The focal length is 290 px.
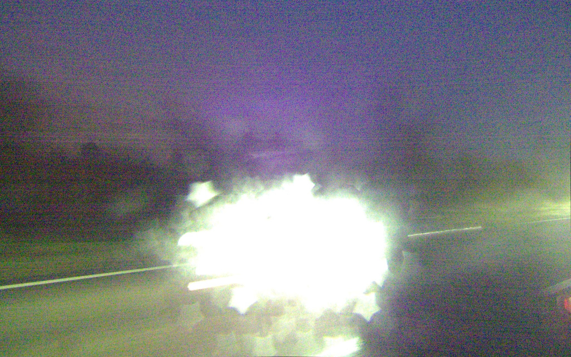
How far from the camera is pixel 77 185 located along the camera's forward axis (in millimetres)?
7773

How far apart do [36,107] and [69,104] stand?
899mm

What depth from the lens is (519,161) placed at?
2158 cm

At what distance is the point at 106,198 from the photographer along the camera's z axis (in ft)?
25.9

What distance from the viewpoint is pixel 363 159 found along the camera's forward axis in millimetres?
12333

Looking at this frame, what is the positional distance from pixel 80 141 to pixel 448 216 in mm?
8992

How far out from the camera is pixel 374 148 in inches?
622

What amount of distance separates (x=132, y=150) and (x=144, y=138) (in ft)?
5.16

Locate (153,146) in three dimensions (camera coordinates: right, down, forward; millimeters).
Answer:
(-4129, -999, 8986)

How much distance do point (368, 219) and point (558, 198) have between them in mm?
27358

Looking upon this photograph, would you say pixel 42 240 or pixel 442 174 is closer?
pixel 42 240

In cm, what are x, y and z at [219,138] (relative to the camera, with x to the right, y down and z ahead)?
(-209, -125, 903)

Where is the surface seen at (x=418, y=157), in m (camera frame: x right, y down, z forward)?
(6.65, -1.13, 14.89)

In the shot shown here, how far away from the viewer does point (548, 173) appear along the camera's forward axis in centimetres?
2241

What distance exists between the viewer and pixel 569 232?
8.94 metres

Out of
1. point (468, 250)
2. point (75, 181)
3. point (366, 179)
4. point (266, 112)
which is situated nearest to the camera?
point (468, 250)

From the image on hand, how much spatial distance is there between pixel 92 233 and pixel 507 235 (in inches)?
434

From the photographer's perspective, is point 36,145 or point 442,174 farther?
point 442,174

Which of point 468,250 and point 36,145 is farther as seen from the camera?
point 36,145

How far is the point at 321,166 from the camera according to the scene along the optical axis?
12880 mm

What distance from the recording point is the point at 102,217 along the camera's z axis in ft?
25.5

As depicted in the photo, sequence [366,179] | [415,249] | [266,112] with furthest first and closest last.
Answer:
[366,179]
[266,112]
[415,249]

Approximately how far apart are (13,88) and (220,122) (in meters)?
5.26
